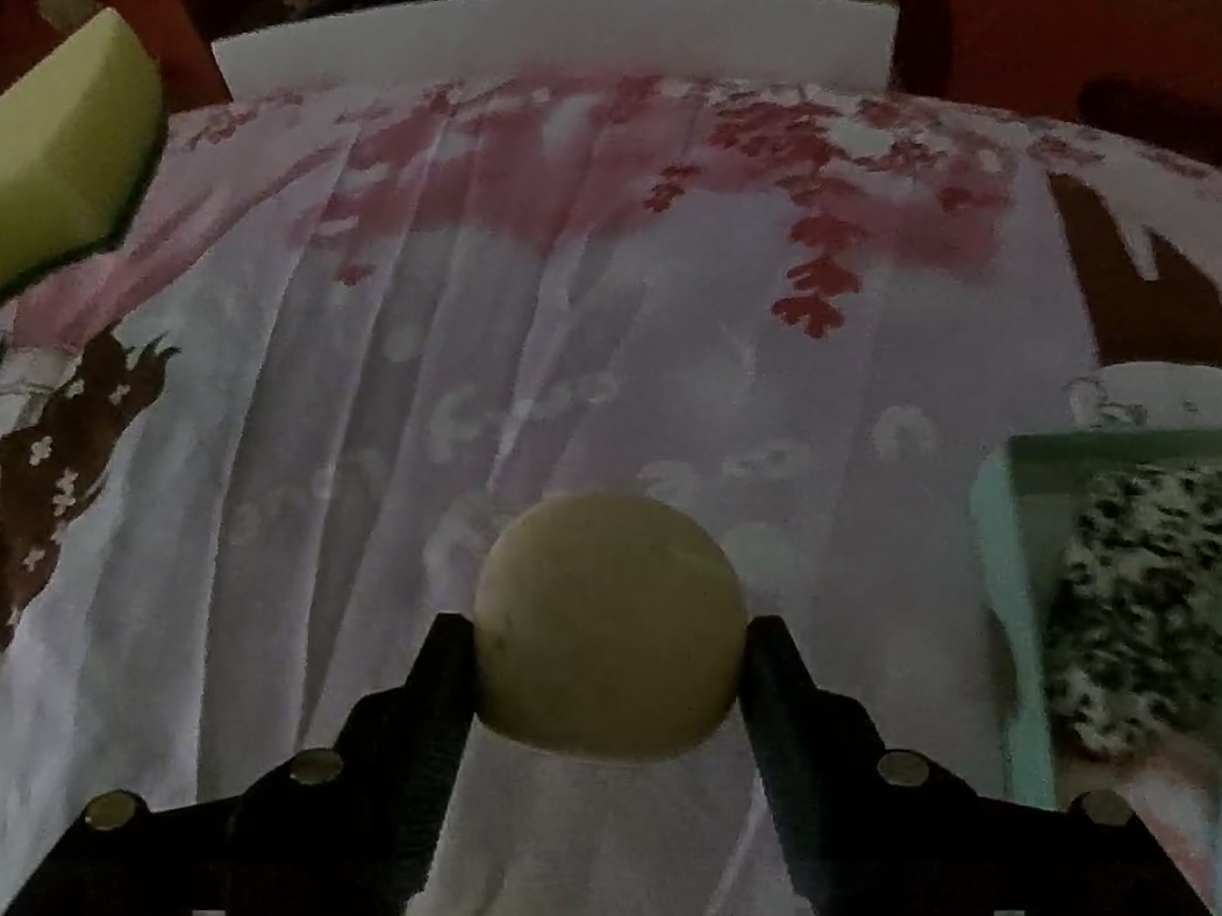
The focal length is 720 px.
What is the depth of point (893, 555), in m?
0.178
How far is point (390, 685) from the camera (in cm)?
17.0
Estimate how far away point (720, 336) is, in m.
0.224
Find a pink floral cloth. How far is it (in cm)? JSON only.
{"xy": [409, 314], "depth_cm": 24.2}
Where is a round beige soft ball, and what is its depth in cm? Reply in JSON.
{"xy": [609, 618], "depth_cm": 10.9}
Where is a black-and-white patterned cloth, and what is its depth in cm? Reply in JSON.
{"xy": [1158, 539], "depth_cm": 12.1}
